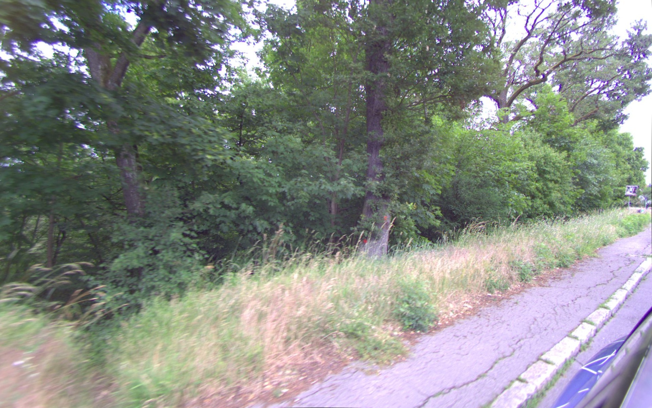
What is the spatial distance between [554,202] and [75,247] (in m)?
21.8

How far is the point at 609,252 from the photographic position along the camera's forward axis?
9.77m

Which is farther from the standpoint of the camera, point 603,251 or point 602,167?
point 602,167

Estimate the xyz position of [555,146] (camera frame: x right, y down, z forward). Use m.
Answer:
(11.84, -2.62, 17.08)

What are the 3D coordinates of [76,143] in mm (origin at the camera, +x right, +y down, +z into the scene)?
(-3717, -818, 5112)

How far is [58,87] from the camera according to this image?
368 cm

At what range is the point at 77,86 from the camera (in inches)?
151

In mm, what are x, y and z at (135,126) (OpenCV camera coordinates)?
(-2527, -953, 4581)

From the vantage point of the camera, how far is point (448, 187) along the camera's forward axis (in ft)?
43.6

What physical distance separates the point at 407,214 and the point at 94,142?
8.09m

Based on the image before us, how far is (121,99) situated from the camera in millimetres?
4972

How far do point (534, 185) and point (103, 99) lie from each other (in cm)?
1543

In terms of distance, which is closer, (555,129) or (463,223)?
(463,223)

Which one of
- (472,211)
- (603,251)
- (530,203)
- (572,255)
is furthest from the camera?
(530,203)

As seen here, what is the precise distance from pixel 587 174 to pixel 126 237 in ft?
74.3

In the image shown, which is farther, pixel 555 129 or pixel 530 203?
pixel 555 129

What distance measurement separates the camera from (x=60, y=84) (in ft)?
12.0

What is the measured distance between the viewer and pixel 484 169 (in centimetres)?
1655

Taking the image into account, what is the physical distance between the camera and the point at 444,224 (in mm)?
11703

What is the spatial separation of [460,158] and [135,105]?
1318cm

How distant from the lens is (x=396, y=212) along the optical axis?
1085 centimetres

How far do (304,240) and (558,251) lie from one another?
6148mm

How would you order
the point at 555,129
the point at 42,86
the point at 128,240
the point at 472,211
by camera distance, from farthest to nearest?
1. the point at 555,129
2. the point at 472,211
3. the point at 128,240
4. the point at 42,86
